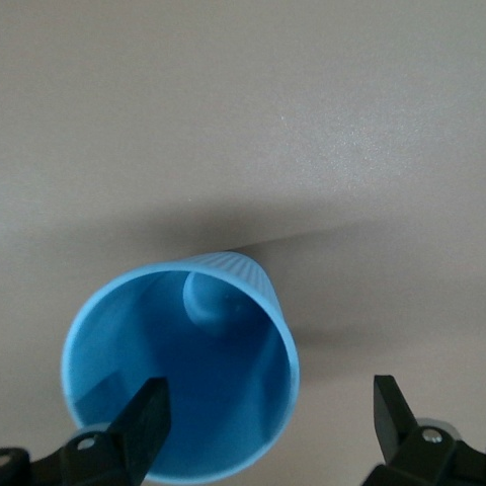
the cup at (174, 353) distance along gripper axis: 1.9 in.
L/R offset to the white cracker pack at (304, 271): White cracker pack not visible.
